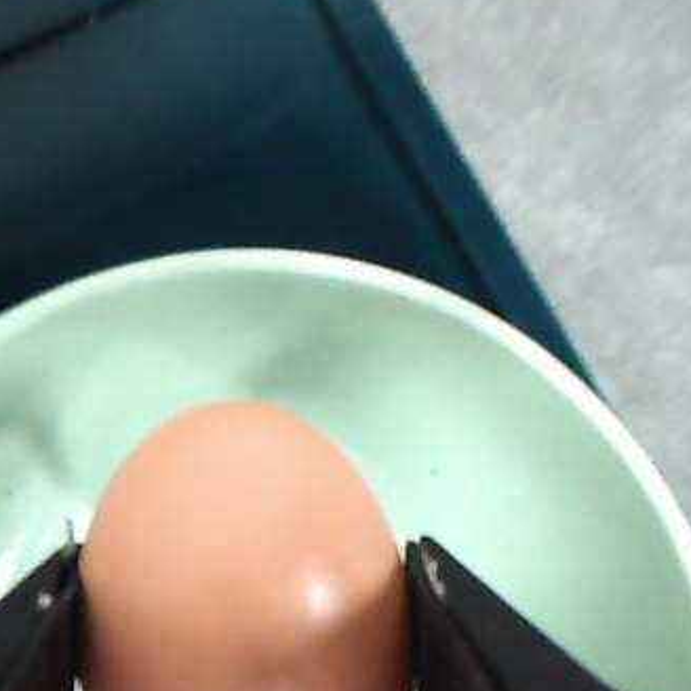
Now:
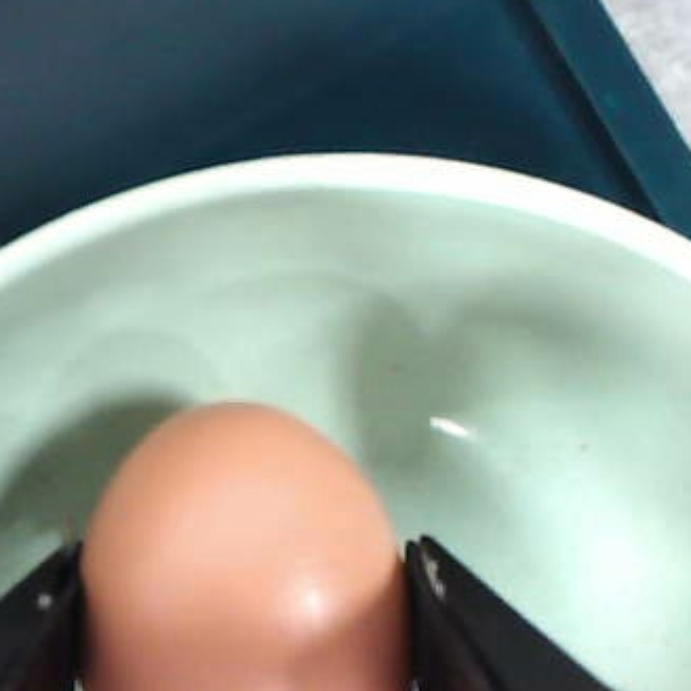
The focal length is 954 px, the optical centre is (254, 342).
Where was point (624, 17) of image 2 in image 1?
[470, 145]
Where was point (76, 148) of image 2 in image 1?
[41, 227]
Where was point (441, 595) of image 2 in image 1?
on the gripper
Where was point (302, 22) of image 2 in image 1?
[225, 136]
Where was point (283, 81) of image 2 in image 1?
[209, 181]
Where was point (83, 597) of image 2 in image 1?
on the gripper
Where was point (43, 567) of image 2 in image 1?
on the gripper
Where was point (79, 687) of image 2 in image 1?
on the gripper
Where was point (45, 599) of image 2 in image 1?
on the gripper
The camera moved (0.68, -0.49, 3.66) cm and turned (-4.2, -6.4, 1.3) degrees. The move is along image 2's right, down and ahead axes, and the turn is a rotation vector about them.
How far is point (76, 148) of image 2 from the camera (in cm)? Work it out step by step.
Match in image 1: (41, 227)
Lens distortion: small
With the camera's turn undone = (41, 227) rotated by (4.2, 6.4, -1.3) degrees = (146, 162)
Shift in x = 146 − 76 = 70 px
Pixels from centre = 146 − 254 = -108 px
Depth = (focal length × move right − pixels from centre × move ahead) ÷ shift = (954 × 0.68 − (-108) × 3.66) ÷ 70 = (648.72 − (-395.28)) ÷ 70 = 1044 ÷ 70 = 14.9 cm
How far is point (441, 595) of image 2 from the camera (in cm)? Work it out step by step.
Match in image 1: it moves with the camera, so can't triangulate
Estimated depth ≈ 10.9 cm
